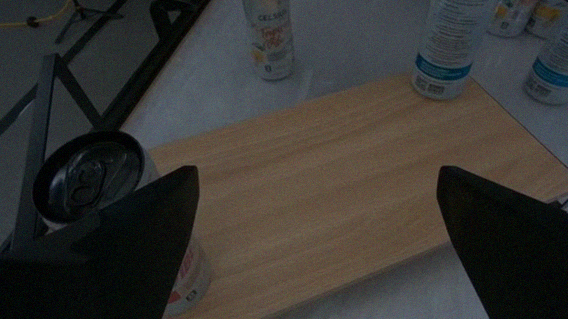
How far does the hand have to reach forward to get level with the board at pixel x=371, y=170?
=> The board at pixel x=371, y=170 is 22.3 cm ahead.
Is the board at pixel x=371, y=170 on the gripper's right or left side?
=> That's right.
